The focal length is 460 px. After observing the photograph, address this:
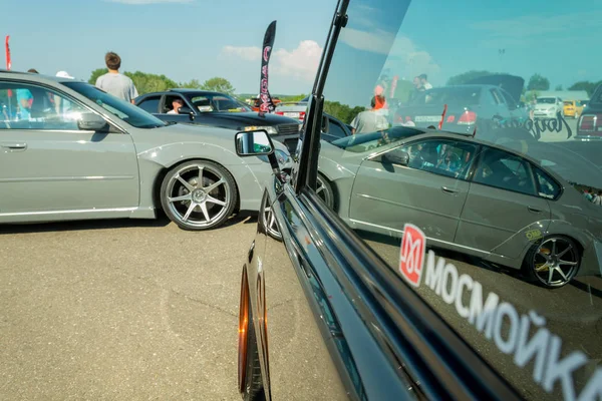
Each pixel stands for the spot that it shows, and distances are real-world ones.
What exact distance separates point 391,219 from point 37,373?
2320mm

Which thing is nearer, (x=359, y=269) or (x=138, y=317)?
(x=359, y=269)

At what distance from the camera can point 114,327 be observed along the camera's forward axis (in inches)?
115

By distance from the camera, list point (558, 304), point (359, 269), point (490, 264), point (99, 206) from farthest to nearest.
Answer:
1. point (99, 206)
2. point (359, 269)
3. point (490, 264)
4. point (558, 304)

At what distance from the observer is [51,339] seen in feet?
9.09

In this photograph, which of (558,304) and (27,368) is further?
(27,368)

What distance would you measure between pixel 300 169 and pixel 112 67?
692cm

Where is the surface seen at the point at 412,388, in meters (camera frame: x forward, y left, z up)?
(0.64, -0.16, -0.26)

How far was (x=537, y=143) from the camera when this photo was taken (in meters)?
0.76

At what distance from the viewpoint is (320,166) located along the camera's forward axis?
1.52 meters

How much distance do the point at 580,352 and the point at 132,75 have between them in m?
52.5

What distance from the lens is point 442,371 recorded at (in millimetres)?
641

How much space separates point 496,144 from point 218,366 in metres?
2.15

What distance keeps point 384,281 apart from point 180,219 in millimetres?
4131

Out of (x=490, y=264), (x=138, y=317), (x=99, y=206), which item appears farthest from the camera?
(x=99, y=206)

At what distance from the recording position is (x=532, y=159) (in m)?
0.77

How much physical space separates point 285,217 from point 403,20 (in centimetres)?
71

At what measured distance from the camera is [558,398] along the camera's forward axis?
0.56 meters

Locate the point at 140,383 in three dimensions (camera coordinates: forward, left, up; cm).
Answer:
(239, 84, -96)

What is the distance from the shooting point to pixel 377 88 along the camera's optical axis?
1.31 m

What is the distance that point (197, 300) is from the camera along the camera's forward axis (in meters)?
3.29

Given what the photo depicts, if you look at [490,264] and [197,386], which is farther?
[197,386]

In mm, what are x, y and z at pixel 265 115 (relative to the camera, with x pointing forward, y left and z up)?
(8555, 666, 1585)
